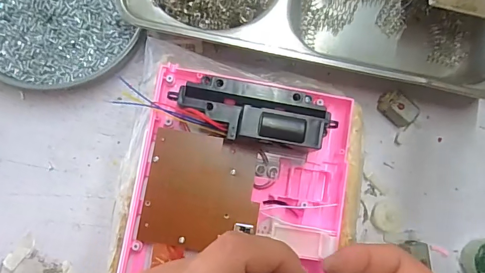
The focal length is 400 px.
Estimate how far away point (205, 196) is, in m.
0.252
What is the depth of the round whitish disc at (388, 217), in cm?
30.0
